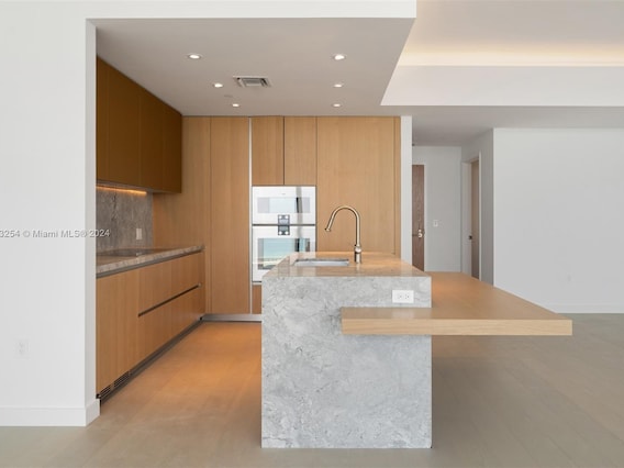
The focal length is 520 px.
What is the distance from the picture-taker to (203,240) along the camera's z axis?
5.68 metres

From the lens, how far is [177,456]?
2458mm

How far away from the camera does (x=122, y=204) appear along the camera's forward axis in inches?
191

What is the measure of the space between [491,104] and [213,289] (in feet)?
11.3

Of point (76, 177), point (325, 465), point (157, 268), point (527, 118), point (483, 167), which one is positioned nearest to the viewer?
point (325, 465)

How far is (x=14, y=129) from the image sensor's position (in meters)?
2.88

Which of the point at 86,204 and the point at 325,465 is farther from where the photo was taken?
the point at 86,204

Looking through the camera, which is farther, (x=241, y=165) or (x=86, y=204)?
(x=241, y=165)

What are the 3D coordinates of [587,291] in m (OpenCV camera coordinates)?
(3.35, 0.70, 6.25)

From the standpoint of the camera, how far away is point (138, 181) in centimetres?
430

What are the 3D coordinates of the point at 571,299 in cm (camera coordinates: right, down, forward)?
(317, 80, 626)

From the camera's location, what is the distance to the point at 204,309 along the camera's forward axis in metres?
5.68

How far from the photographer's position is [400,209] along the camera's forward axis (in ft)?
18.3

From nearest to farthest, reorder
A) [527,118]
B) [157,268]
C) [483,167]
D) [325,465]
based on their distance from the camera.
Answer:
[325,465]
[157,268]
[527,118]
[483,167]

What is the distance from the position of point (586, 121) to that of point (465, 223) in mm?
2586

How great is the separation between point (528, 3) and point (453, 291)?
221 cm

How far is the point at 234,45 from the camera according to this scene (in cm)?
331

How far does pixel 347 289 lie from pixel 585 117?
433 centimetres

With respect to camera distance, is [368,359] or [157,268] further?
[157,268]

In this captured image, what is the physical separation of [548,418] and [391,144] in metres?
3.36

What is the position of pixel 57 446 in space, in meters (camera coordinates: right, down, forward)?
(-1.26, 1.05, 2.59)

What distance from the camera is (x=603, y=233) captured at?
20.5ft

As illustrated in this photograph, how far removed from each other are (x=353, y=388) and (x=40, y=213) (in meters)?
1.94
